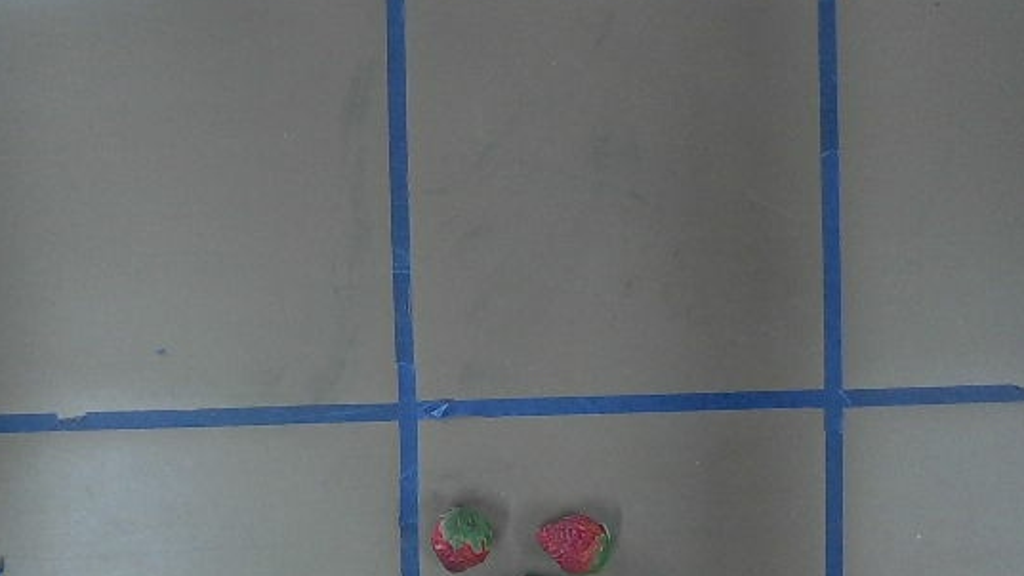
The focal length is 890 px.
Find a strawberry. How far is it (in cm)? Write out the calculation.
Pixel: (574, 540)
Endpoints: (557, 520), (601, 565)
Size in pixels = sqrt((601 - 557)**2 + (565 - 520)**2) = 63 px
Physical size ~ 3.2 cm
Distance = focal length * physical size / size in pixels = 890 * 3.2 / 63 = 45.2 cm
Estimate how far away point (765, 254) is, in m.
0.486
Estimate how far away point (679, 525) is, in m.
0.492
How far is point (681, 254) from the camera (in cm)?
48.5
